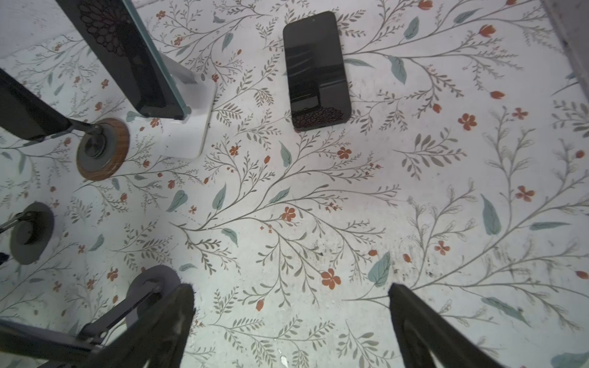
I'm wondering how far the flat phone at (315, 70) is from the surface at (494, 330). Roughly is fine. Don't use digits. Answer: Two hundred ninety-eight millimetres
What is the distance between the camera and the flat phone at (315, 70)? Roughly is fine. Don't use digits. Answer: Two hundred fifty-eight millimetres
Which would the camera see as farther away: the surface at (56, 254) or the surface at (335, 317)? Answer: The surface at (56, 254)
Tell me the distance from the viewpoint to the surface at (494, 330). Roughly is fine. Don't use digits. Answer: One hundred seventy-four millimetres
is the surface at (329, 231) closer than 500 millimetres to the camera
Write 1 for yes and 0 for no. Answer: 1
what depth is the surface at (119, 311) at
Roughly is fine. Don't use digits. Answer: Two hundred millimetres
